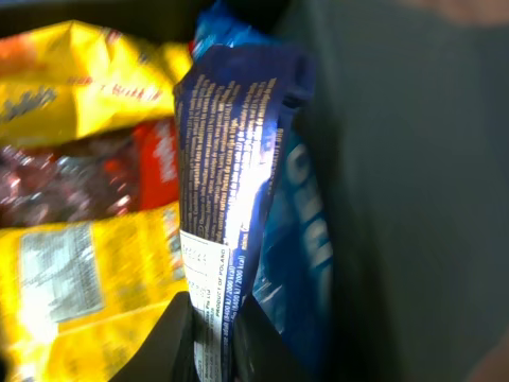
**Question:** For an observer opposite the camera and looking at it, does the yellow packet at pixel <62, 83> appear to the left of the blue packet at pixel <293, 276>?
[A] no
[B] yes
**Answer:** A

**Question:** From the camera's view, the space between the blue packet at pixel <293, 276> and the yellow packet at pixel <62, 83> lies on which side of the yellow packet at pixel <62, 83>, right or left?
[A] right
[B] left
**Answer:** A

